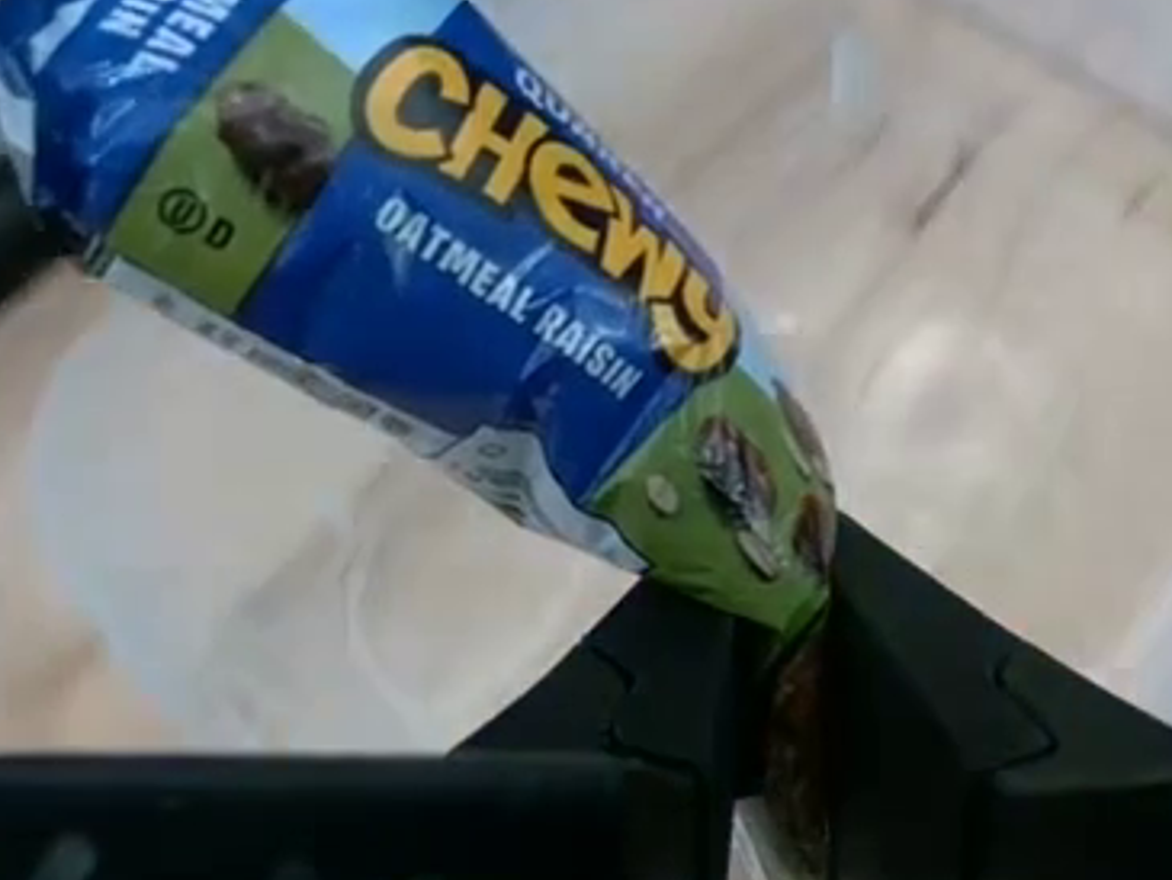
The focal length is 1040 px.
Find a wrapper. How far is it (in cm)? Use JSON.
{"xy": [322, 175], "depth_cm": 6.7}
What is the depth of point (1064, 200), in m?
0.232
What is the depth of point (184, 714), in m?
0.193
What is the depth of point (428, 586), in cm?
20.1
